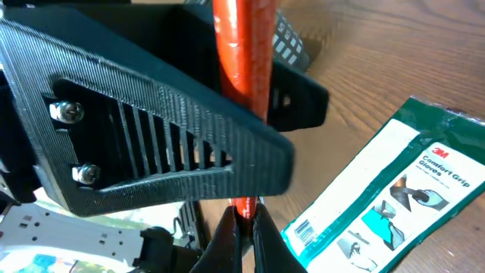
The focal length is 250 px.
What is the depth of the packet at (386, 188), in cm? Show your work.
Real size ≈ 13.0 cm
Opposite edges: (355, 157), (431, 232)
Size in pixels = √((431 - 355)² + (232 - 157)²) = 107 px
Depth = focal length × real size / size in pixels = 250 × 13.0 / 107 = 30.4 cm
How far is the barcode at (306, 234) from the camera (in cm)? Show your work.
Real size ≈ 3.0 cm
Opposite edges: (300, 224), (311, 241)
Size in pixels = √((311 - 300)² + (241 - 224)²) = 20 px
Depth = focal length × real size / size in pixels = 250 × 3.0 / 20 = 37.5 cm
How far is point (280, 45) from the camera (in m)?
0.520
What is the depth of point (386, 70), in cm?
41.0
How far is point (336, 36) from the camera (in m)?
0.548
